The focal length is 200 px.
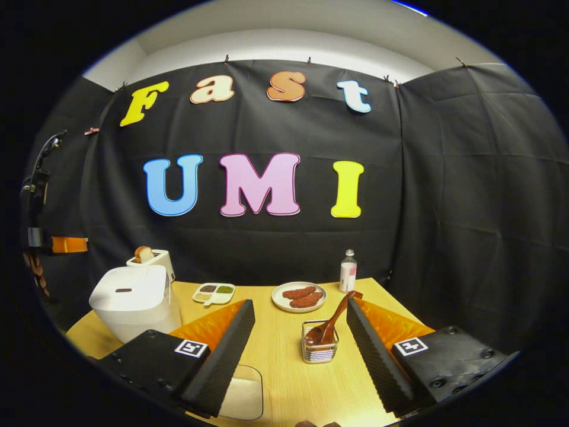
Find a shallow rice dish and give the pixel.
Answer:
[242,398]

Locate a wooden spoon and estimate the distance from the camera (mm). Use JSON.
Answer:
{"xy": [330, 323], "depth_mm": 344}

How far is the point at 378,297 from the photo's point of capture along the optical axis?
583mm

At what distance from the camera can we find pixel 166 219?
78.3 centimetres

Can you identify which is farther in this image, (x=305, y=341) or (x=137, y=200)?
(x=137, y=200)

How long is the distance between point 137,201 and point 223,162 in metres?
0.511

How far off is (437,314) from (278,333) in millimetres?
853

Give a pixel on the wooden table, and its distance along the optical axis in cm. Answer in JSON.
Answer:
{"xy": [281, 362], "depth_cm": 31.8}

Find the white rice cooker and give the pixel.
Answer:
[131,299]

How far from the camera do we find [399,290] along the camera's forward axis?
91.3cm

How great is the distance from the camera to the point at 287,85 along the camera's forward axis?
78.7 cm

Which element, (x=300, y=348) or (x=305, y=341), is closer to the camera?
(x=305, y=341)

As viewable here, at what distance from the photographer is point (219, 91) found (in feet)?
2.408

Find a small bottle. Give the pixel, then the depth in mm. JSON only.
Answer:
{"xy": [347, 271], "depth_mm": 654}

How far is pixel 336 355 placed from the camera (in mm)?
328

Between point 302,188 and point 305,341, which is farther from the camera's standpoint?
point 302,188

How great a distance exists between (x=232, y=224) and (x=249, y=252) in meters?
0.167

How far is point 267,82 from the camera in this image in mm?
772

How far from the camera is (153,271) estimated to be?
1.451ft

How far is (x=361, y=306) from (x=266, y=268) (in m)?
0.799

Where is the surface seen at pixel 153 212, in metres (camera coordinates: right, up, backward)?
(-0.650, 0.014, -0.769)

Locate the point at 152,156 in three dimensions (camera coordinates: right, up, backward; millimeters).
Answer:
(-656, 319, -723)

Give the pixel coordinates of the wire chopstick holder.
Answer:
(318,350)
